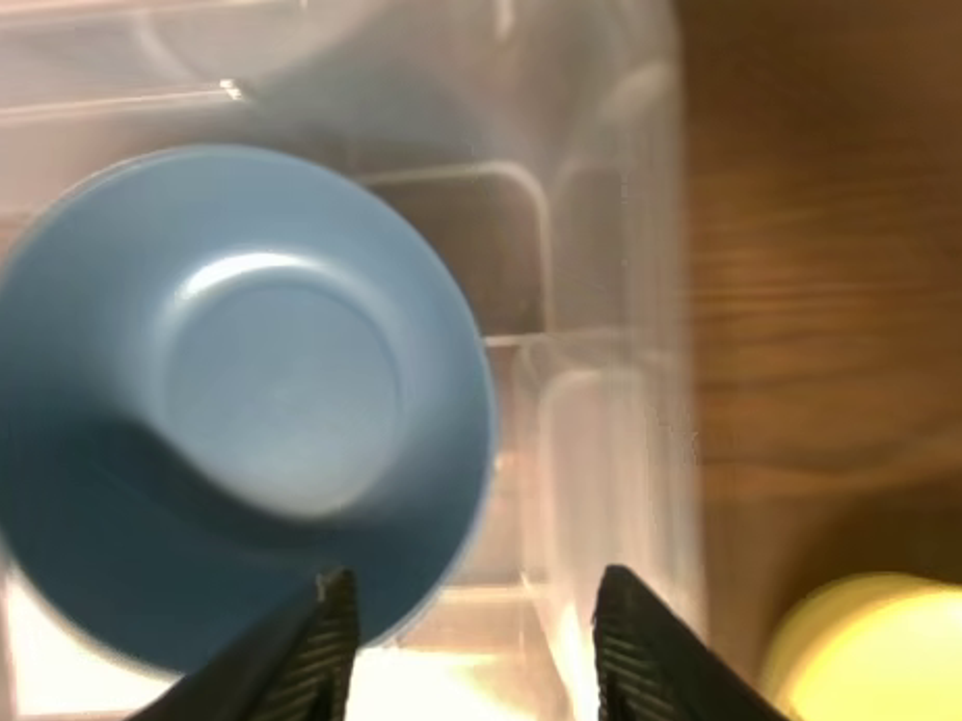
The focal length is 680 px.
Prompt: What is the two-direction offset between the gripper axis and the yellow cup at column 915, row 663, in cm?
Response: right: 18.0 cm, down: 14.8 cm

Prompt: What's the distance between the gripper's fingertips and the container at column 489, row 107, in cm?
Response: 22.1 cm

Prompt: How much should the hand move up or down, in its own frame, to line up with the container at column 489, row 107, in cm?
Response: up: 5.6 cm

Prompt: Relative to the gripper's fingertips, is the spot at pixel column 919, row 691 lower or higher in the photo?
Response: lower

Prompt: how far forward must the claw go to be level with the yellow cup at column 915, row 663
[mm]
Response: 126 mm

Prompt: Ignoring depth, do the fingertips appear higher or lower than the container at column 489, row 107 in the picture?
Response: lower

